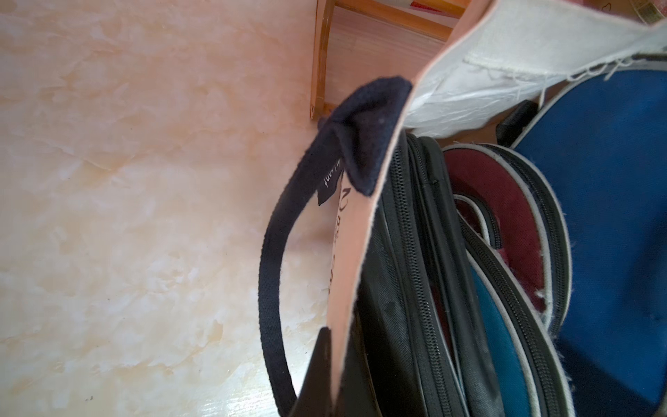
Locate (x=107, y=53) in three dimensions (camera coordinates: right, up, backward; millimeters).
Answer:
(-251, 160, -264)

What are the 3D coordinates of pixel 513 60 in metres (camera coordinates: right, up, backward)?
(0.083, 0.061, -0.105)

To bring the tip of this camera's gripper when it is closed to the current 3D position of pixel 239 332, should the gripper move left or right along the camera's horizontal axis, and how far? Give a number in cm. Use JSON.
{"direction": "left", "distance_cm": 10.0}

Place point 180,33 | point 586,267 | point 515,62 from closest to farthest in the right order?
1. point 515,62
2. point 586,267
3. point 180,33

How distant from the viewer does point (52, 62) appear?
248mm

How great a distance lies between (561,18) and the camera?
0.087 meters

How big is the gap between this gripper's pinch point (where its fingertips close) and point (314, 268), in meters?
0.198

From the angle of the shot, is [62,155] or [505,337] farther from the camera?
[62,155]

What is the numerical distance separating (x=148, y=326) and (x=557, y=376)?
1.043 feet

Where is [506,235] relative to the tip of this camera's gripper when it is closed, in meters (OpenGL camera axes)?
(0.114, 0.032, -0.055)

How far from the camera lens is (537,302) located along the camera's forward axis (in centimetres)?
13.6

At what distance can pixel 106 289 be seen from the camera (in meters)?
0.234

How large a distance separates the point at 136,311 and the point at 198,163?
0.157 metres

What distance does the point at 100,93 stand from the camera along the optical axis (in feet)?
0.841

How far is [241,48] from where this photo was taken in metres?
0.306

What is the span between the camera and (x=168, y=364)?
238 mm

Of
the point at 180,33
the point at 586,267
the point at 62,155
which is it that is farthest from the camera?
the point at 180,33

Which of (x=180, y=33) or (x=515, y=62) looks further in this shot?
(x=180, y=33)

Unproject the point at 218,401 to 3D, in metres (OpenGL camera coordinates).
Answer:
(-0.116, -0.194, -0.245)

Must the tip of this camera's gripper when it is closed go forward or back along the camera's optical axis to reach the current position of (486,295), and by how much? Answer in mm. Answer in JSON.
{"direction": "forward", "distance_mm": 22}

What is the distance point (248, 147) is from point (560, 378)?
30.8cm

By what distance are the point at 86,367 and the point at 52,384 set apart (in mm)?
26

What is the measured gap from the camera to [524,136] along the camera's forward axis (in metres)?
0.170

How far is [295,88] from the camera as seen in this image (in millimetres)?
318

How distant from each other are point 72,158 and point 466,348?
0.368 m

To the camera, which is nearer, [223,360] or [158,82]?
[223,360]

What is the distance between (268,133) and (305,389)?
0.917 feet
